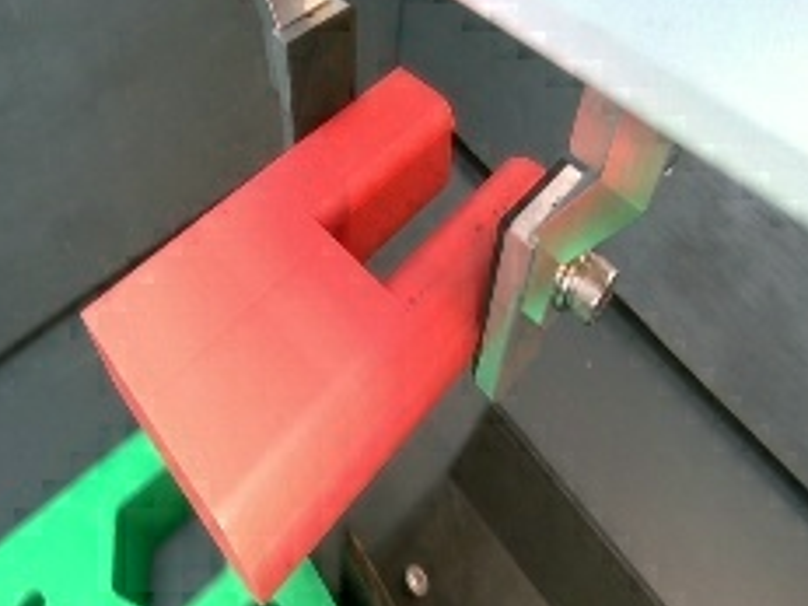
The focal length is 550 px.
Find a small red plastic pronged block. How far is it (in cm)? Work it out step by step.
Pixel: (271, 373)
Opposite edges: (167, 460), (539, 169)
Apparent size = sqrt((539 - 167)**2 + (460 - 169)**2) = 472 px
Actual size ~ 10.9 cm
Depth = focal length * actual size / apparent size = 550 * 10.9 / 472 = 12.7 cm
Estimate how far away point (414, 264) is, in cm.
13.6
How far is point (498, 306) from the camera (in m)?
0.125
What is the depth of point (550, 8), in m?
0.070
